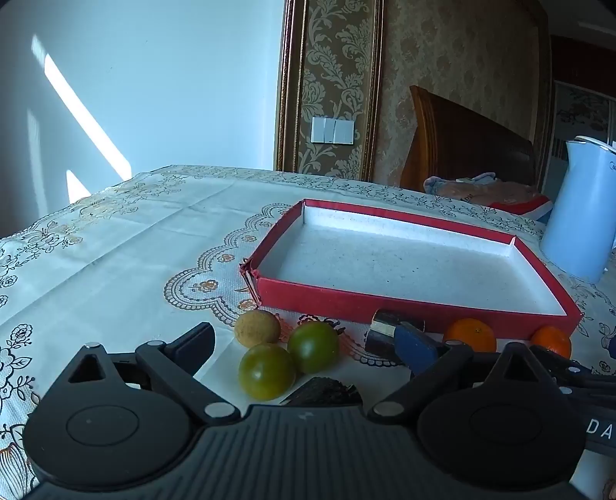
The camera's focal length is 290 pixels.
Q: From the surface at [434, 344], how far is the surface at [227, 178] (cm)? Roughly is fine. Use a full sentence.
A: In the real scene, the surface at [434, 344] and the surface at [227, 178] are separated by 58cm, point to point.
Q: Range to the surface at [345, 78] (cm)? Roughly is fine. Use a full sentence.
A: Seen from the camera, the surface at [345, 78] lies at a depth of 87cm.
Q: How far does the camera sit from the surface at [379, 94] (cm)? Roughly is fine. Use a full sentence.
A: The surface at [379, 94] is at a depth of 98cm.
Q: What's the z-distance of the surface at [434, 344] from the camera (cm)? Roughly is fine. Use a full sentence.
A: The camera is separated from the surface at [434, 344] by 10cm.
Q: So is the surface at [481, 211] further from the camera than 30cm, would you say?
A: Yes
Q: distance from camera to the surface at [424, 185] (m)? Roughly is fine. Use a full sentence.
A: The surface at [424, 185] appears at a camera distance of 1.13m.
